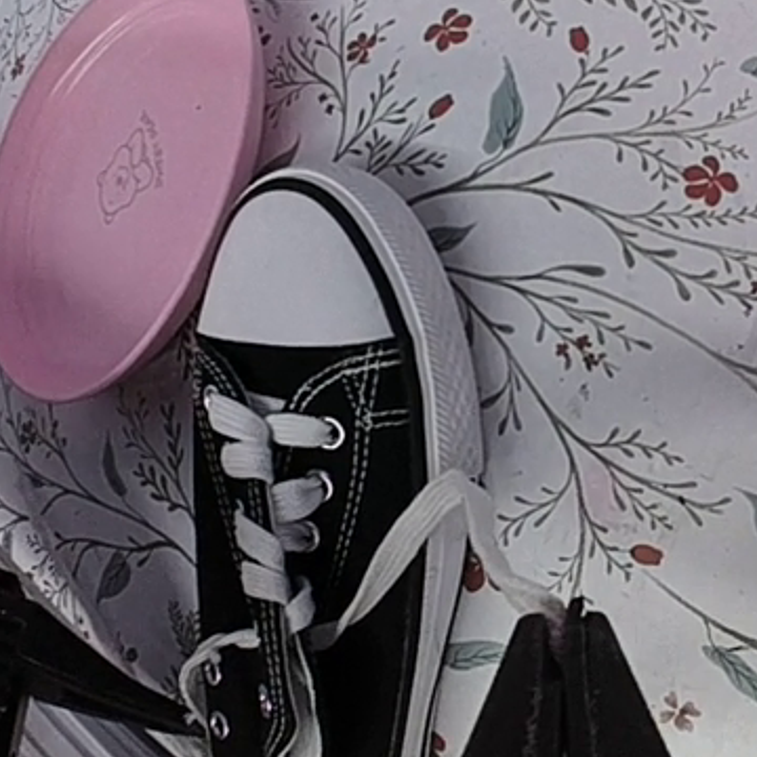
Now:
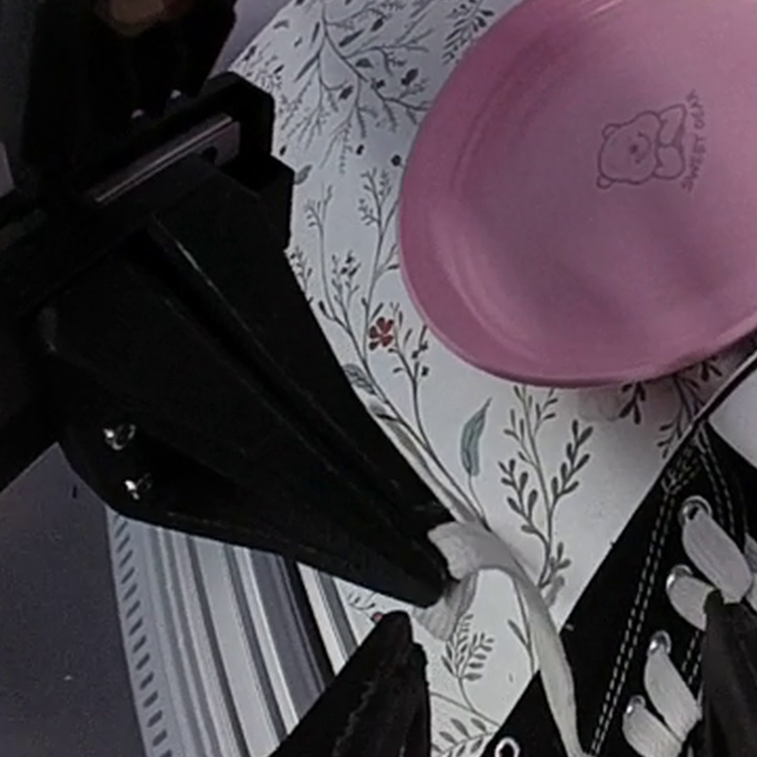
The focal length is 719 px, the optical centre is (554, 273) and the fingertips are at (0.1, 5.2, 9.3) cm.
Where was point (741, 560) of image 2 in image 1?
[249, 412]
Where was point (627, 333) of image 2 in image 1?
[151, 307]
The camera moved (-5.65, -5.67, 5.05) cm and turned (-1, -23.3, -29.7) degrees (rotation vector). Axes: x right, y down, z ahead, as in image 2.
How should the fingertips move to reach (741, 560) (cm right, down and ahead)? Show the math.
Same point in image 1: (249, 412)
Lens distortion: too large to triangulate
Depth by eye ≈ 14.7 cm
Right of the camera ≈ 4.1 cm
Down from the camera ≈ 6.3 cm
Offset = (right, down, depth) - fingertips = (4.1, 6.3, 14.7) - (0.1, 5.2, 9.3) = (4.0, 1.1, 5.4) cm
Would closing now pinch that exact spot? no
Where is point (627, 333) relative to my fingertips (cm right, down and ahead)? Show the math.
Same point in image 1: (151, 307)
Lens distortion: too large to triangulate
Depth by eye ≈ 23.1 cm
Right of the camera = (x - centre x) · depth / focal length = (627 - 554) · 23.1 / 719 = 2.3 cm
Down from the camera = (y - centre y) · depth / focal length = (333 - 273) · 23.1 / 719 = 1.9 cm
Offset = (right, down, depth) - fingertips = (2.3, 1.9, 23.1) - (0.1, 5.2, 9.3) = (2.2, -3.3, 13.8) cm
Would closing now pinch that exact spot? no
